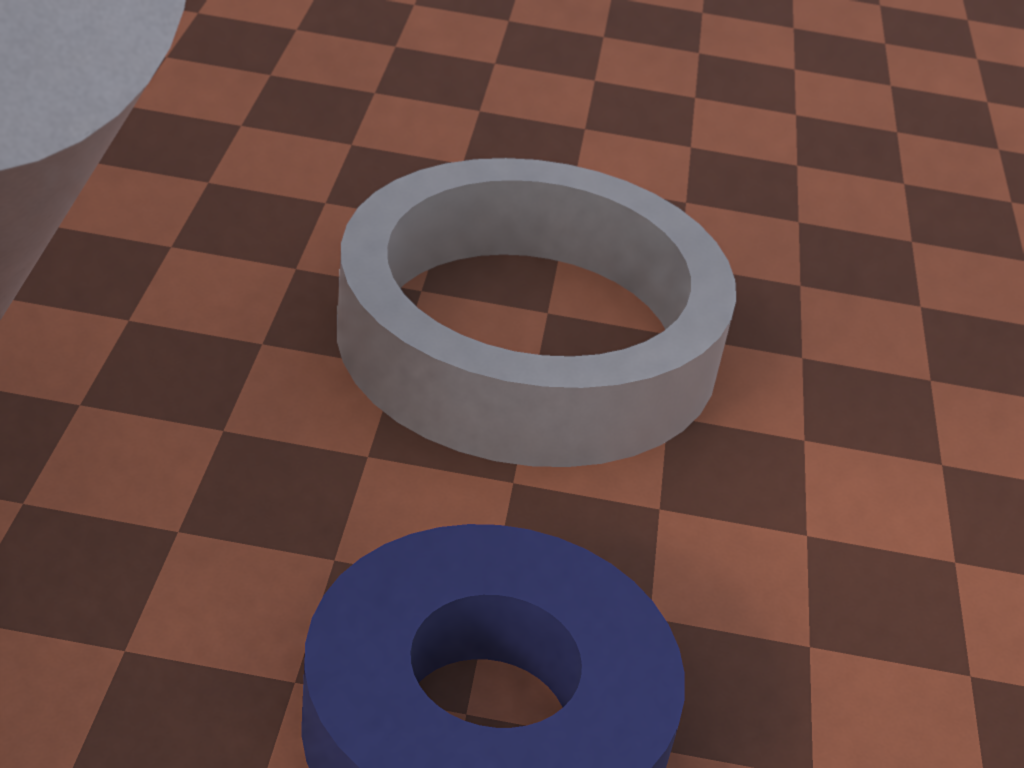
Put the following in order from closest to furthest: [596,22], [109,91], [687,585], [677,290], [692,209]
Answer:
[109,91], [687,585], [677,290], [692,209], [596,22]

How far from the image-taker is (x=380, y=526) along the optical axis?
13.01 inches

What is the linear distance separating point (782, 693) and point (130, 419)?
158 mm

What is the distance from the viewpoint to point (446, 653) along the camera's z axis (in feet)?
0.984

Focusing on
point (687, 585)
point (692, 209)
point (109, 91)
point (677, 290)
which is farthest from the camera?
point (692, 209)

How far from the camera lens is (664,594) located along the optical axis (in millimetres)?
325

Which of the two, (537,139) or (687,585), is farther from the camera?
(537,139)

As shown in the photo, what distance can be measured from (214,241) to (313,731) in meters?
0.175

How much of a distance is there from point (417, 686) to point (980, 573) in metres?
0.141

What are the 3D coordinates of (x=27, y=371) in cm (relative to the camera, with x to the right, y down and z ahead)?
(-11.5, -0.3, 35.7)

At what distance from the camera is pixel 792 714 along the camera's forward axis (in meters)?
0.303

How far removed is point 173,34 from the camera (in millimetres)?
188

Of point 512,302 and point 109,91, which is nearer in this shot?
point 109,91

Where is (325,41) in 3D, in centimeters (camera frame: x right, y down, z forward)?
(-6.2, -11.5, 50.5)

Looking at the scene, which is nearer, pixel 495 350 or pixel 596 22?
pixel 495 350

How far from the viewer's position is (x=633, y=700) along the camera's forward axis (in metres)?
0.276

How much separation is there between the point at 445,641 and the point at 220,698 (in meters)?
0.045

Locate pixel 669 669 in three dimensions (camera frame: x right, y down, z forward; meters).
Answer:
(0.030, 0.054, 0.283)

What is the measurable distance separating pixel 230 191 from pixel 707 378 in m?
0.151

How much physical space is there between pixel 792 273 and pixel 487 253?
87mm

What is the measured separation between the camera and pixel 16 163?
175mm

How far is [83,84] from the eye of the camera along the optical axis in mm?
181

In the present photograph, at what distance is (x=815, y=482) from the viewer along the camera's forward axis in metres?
0.359
